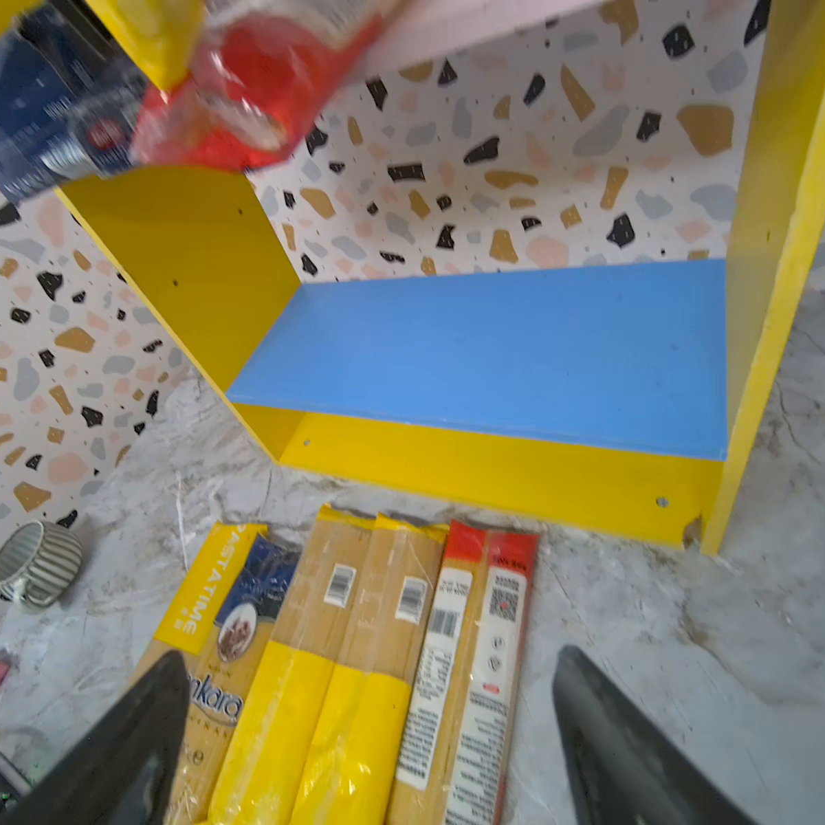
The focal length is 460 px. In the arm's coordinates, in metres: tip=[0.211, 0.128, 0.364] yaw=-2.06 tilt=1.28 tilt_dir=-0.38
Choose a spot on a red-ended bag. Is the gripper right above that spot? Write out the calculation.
Red-ended bag: at (278, 53)
Going straight down, the gripper lands: below the picture
Gap right in the picture ≈ -0.004 m
Gap up in the picture ≈ 0.174 m
Picture right, in the arm's axes = (cos(yaw), sin(yaw)) = (cos(-2.06), sin(-2.06)) = (-0.470, -0.883)
Picture up, in the arm's axes = (-sin(yaw), cos(yaw)) = (0.883, -0.470)
Move = gap right × picture right + gap up × picture up = -0.004 × (-0.470, -0.883) + 0.174 × (0.883, -0.470) = (0.156, -0.078) m
Target = tip + move = (0.211, 0.128) + (0.156, -0.078) = (0.367, 0.050) m
Length of the move = √(0.156² + (-0.078)²) = 0.174 m
Lined up (within 0.02 m)? 0.174 ≥ 0.02, so no
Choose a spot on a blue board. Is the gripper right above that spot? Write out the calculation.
Blue board: at (576, 356)
Going straight down, the gripper lands: below the picture
Gap right in the picture ≈ 0.119 m
Gap up in the picture ≈ 0.282 m
Picture right, in the arm's axes = (cos(yaw), sin(yaw)) = (cos(-2.06), sin(-2.06)) = (-0.470, -0.883)
Picture up, in the arm's axes = (-sin(yaw), cos(yaw)) = (0.883, -0.470)
Move = gap right × picture right + gap up × picture up = 0.119 × (-0.470, -0.883) + 0.282 × (0.883, -0.470) = (0.193, -0.238) m
Target = tip + move = (0.211, 0.128) + (0.193, -0.238) = (0.404, -0.110) m
Length of the move = √(0.193² + (-0.238)²) = 0.306 m
Lined up (within 0.02 m)? 0.306 ≥ 0.02, so no
